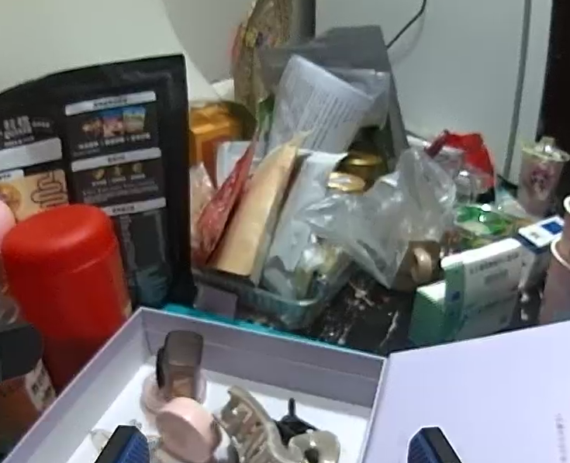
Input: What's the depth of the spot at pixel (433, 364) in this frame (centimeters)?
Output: 31.6 cm
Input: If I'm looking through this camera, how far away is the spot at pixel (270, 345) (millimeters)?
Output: 382 mm
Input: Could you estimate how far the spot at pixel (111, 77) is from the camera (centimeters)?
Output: 41.4 cm
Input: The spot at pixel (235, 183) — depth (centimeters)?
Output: 49.0 cm
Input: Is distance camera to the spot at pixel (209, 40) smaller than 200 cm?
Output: yes
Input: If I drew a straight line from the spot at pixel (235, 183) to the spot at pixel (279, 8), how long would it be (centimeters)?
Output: 37.9 cm
